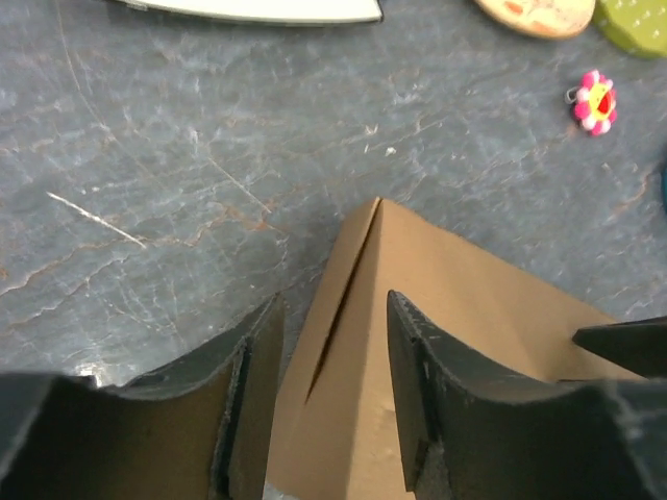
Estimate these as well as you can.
Operator: Can you tell me whether the spot at pixel x=501, y=115 or the spot at pixel x=596, y=416 is closer to the camera?
Robot: spot at pixel x=596, y=416
Operator: What distance is the spot at pixel x=598, y=354 from the camera at (centimetres)? Just the number.
Robot: 27.2
Operator: From the camera, how far is the spot at pixel x=551, y=225 (centimetres)? Just the number.
Robot: 40.1
Operator: Could you estimate how far the spot at pixel x=372, y=258 is from the camera (centimetres)? Just the number.
Robot: 23.9
Operator: What is the distance between the spot at pixel x=419, y=140 and the spot at pixel x=372, y=258, measured point to point (centimetres)? Just the number.
Robot: 17.3
